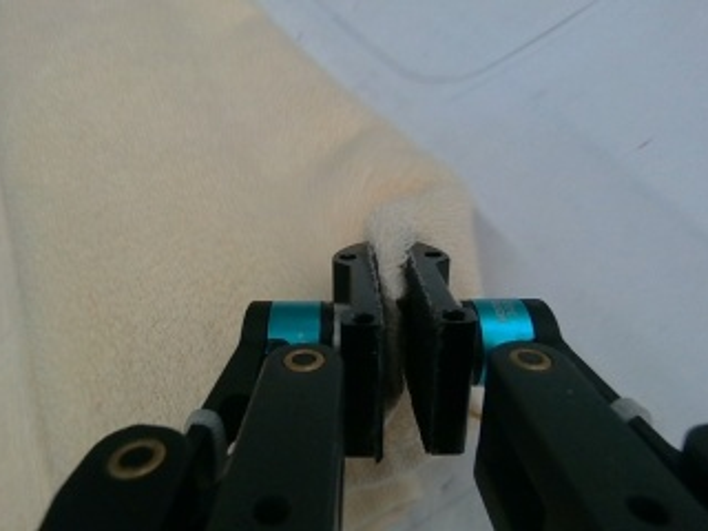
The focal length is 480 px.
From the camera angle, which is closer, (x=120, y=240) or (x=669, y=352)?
(x=669, y=352)

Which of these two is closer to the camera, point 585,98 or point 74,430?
point 74,430

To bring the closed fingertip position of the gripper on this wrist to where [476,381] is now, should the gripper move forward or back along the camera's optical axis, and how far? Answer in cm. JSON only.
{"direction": "back", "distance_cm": 3.1}

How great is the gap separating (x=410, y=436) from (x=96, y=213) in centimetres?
14.4

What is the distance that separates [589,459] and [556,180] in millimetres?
116

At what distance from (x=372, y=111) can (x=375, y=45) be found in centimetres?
3.7

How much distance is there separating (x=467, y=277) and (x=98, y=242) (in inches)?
5.11

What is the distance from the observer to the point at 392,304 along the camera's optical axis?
0.10 meters

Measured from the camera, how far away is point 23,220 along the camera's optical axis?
18.2 centimetres

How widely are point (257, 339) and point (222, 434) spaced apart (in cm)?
1.8

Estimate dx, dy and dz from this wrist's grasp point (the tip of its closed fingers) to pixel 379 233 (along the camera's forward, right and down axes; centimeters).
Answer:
(0.6, 0.2, -1.4)

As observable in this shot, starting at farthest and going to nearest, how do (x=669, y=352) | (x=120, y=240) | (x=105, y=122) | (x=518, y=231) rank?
(x=105, y=122)
(x=120, y=240)
(x=518, y=231)
(x=669, y=352)

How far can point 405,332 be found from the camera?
0.10 metres

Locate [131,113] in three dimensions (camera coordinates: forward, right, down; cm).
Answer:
(20.0, -9.5, -6.5)

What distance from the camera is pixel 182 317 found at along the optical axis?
0.14m

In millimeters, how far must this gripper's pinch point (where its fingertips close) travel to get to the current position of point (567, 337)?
57

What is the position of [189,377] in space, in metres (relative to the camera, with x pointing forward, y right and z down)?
(0.130, -0.045, 0.031)

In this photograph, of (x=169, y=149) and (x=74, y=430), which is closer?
(x=74, y=430)

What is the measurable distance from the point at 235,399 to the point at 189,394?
0.06 meters

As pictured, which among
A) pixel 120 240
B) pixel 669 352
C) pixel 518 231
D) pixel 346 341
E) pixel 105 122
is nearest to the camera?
pixel 346 341

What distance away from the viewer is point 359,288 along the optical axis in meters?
0.09

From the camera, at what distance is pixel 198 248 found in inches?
6.33

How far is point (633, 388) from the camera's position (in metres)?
0.12

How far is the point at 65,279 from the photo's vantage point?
0.543ft

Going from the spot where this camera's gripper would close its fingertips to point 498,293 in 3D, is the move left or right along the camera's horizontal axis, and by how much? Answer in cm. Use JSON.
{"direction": "right", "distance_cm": 3.7}

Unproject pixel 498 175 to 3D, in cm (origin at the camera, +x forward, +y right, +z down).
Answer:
(15.7, 4.7, -2.9)

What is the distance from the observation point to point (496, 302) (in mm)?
87
